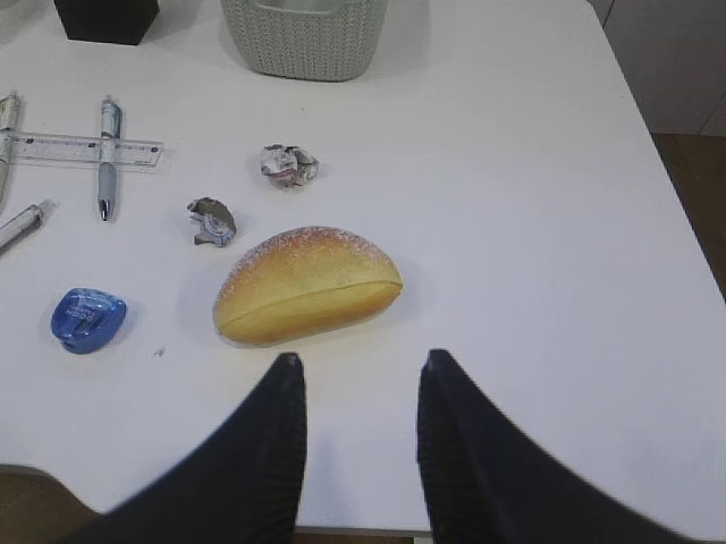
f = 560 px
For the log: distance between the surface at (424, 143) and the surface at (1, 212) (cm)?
Close to 34.1 cm.

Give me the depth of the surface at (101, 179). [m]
It's roughly 0.435 m from the lens.

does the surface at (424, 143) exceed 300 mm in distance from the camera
yep

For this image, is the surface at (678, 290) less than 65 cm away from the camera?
yep

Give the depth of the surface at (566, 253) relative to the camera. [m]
Estimated at 0.426 m.

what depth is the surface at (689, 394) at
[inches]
14.2 in from the camera.

